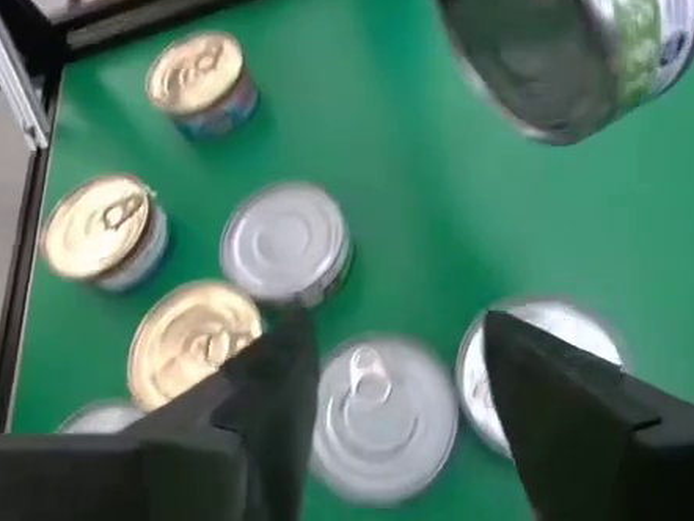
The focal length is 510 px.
Input: In a straight line, how far is the silver-lidded tin at (x=380, y=404) from the fingertips? Round it.
Output: 0.18 meters
